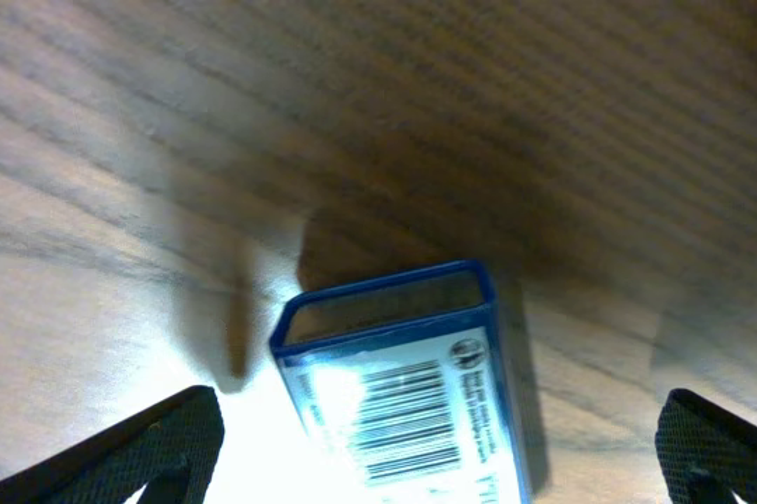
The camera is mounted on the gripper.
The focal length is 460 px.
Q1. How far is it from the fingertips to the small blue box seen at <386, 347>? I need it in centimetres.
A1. 2.8 centimetres.

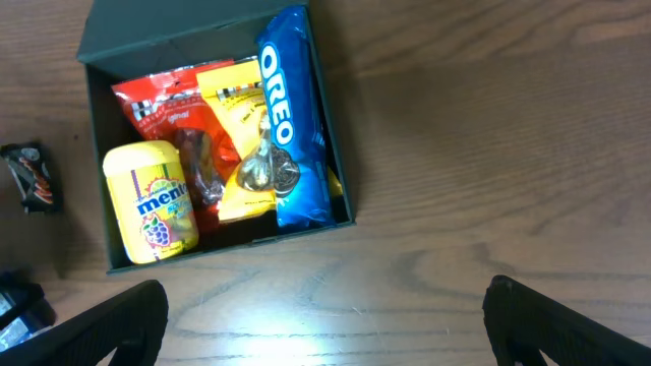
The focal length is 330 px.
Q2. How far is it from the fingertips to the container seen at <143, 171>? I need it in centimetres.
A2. 20.5 centimetres.

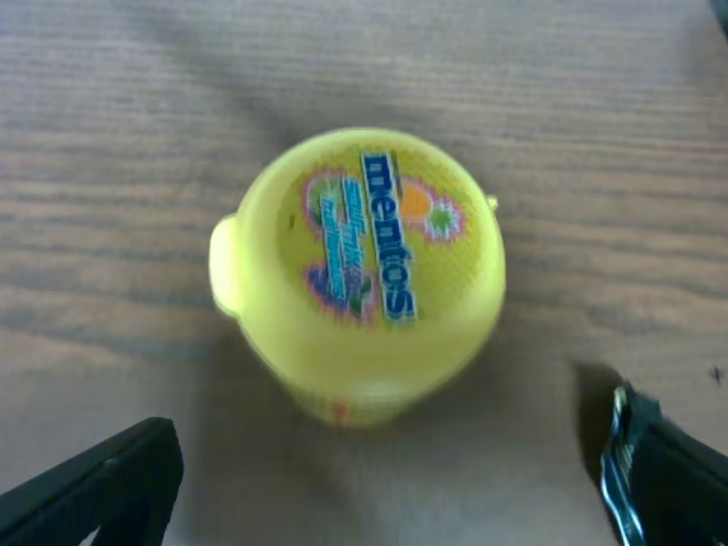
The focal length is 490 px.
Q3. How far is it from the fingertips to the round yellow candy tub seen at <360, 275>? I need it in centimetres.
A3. 3.5 centimetres.

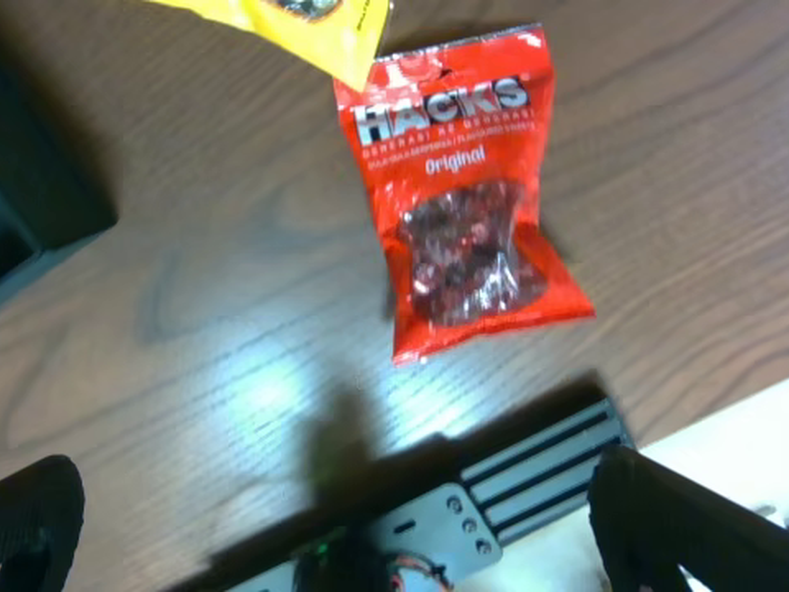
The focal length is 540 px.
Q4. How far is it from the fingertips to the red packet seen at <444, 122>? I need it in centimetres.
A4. 22.1 centimetres.

